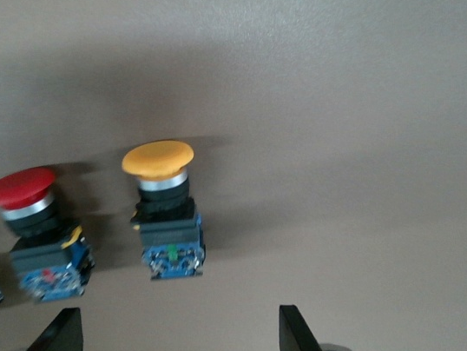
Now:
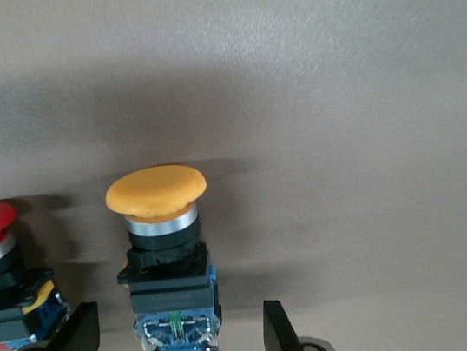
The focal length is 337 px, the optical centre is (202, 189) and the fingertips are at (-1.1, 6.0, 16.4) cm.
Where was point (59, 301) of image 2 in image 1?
[84, 244]
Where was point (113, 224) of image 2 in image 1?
[124, 184]
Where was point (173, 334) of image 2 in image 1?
[170, 262]
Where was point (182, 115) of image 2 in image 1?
[178, 95]
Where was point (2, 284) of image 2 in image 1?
[47, 226]
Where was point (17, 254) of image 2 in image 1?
[55, 206]
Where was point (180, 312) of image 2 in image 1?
[175, 245]
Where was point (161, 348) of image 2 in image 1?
[162, 273]
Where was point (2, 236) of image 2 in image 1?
[45, 193]
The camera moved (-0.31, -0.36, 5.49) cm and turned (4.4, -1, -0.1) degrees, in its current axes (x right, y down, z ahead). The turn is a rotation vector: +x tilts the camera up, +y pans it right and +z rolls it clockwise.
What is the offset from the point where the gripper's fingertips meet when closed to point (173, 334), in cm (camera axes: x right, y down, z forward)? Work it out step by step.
In image 1: (170, 262)
Lens distortion: small
Without the rotation = (170, 262) rotated by (-4.4, 1, 0.1) degrees = (175, 289)
Disparity in y = 289 − 334 = -45 px
Pixels from centre = 289 − 189 = 100 px
Depth = (focal length × move down − pixels from centre × move ahead) ÷ disparity = (337 × (-0.36) − 100 × 5.49) ÷ (-45) = (-121.32 − 549) ÷ (-45) = -670.32 ÷ (-45) = 14.9 cm
Right of the camera = (x − centre x) × depth ÷ focal length = (173 − 202) × 14.9 ÷ 337 = -1.3 cm
Down from the camera = (y − centre y) × depth ÷ focal length = (334 − 189) × 14.9 ÷ 337 = 6.4 cm
Offset = (right, down, depth) − fingertips = (-1.3, 6.4, 14.9) − (-1.1, 6.0, 16.4) = (-0.2, 0.4, -1.5) cm
Between the fingers? yes
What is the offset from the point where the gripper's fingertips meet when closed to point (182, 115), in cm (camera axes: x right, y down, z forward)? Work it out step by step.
In image 1: (178, 95)
Lens distortion: small
Without the rotation = (178, 95) rotated by (-4.4, 1, 0.1) degrees = (184, 122)
Disparity in y = 122 − 115 = 7 px, too small to triangulate
Depth ≈ 14.4 cm
Right of the camera = (x − centre x) × depth ÷ focal length = (182 − 202) × 14.4 ÷ 337 = -0.9 cm
Down from the camera = (y − centre y) × depth ÷ focal length = (115 − 189) × 14.4 ÷ 337 = -3.2 cm
Offset = (right, down, depth) − fingertips = (-0.9, -3.2, 14.4) − (-1.1, 6.0, 16.4) = (0.2, -9.2, -2.0) cm
Between the fingers? no
